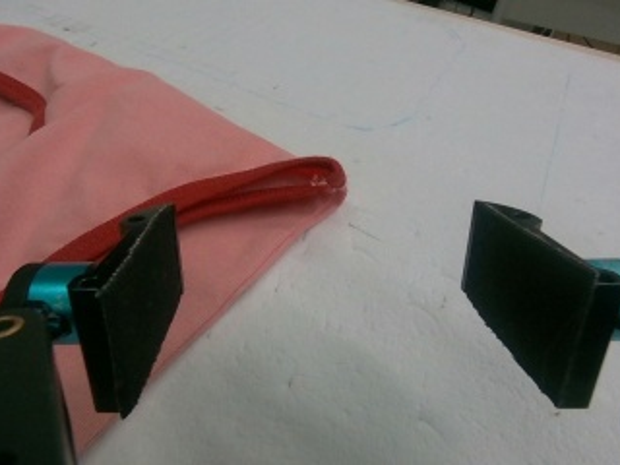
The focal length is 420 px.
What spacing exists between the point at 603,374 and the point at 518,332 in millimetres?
75

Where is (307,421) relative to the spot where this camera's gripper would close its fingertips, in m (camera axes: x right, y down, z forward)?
(-0.002, 0.045, 0.002)

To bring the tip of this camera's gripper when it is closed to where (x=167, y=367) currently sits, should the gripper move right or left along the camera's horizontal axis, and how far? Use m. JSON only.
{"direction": "left", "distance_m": 0.042}

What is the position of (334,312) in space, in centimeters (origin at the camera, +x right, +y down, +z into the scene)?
(0.8, 2.7, 14.0)

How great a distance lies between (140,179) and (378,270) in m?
0.095

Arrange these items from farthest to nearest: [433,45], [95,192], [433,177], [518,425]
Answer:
[433,45], [433,177], [95,192], [518,425]

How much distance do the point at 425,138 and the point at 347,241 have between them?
8.8 cm

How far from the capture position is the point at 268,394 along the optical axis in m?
0.119

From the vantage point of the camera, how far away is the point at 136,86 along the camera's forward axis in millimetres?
188

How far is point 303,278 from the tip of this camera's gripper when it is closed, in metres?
0.037

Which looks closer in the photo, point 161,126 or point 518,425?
point 518,425

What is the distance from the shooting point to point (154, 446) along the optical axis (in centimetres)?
10.5

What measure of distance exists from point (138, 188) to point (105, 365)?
3.93 inches

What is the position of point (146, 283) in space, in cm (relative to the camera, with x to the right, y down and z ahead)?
(-3.2, 1.0, 7.9)

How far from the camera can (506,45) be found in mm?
318

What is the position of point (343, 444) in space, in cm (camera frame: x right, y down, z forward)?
(0.9, 5.6, 11.2)

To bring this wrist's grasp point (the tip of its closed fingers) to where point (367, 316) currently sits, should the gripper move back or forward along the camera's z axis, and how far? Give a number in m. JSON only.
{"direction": "forward", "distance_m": 0.028}

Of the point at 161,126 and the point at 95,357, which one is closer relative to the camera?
the point at 95,357

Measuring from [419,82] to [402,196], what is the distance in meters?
0.112

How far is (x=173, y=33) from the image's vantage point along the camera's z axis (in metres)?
0.277

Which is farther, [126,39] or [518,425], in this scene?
[126,39]

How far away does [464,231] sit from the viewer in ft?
0.574

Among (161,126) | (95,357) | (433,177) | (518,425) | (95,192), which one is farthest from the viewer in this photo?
(433,177)

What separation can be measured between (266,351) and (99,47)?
231mm

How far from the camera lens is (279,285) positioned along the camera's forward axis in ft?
0.476

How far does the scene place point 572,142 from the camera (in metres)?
0.232

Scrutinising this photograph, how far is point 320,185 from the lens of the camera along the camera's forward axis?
162mm
